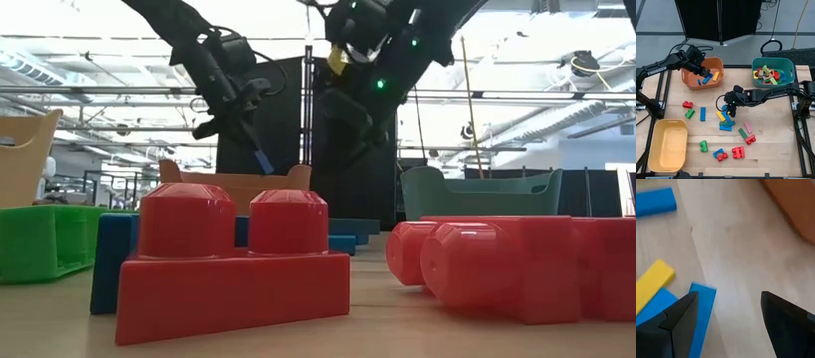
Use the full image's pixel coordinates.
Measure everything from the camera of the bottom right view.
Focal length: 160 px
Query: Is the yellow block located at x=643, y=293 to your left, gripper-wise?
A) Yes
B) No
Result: A)
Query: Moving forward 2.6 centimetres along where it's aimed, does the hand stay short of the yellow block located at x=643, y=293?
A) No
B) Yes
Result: B)
